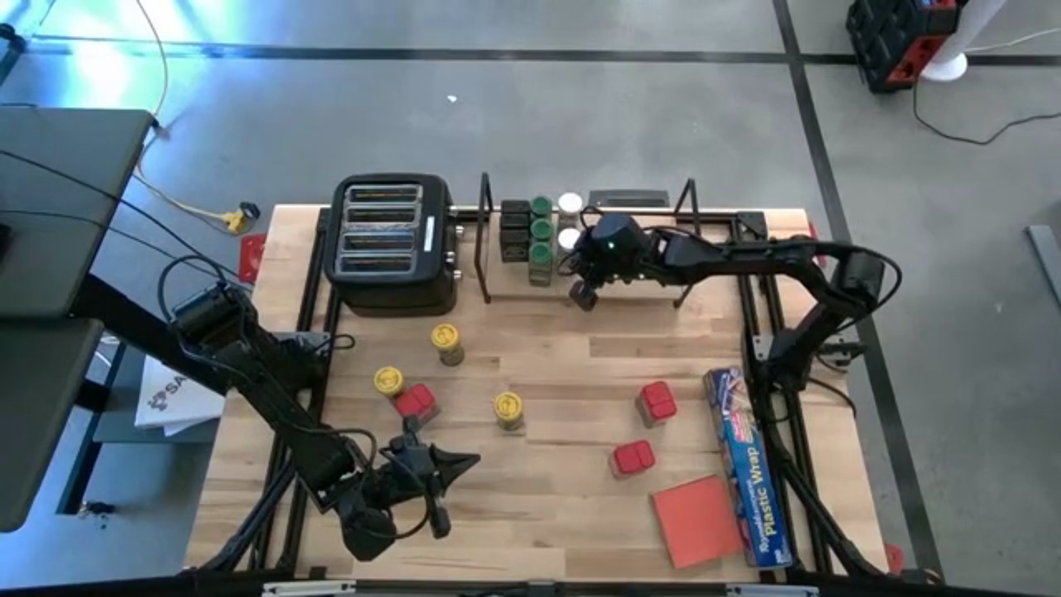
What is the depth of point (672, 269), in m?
0.823
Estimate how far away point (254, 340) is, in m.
0.679
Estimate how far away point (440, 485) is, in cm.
75.9
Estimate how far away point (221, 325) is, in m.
0.678
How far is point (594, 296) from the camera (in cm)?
94.8
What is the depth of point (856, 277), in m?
0.686
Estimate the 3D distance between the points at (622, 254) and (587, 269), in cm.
12.2
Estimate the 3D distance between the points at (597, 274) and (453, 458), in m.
0.406
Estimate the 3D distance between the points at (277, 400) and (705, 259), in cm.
62.3
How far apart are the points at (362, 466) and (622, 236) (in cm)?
50.6
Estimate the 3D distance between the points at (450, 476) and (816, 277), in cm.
57.6
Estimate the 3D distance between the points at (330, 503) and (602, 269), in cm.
56.4
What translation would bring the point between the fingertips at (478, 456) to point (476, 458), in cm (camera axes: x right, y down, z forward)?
-0.2, 0.0, -0.9
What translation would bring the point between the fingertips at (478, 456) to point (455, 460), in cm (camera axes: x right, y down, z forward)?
-3.3, -0.1, -2.1
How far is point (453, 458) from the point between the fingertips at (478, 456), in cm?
4.2
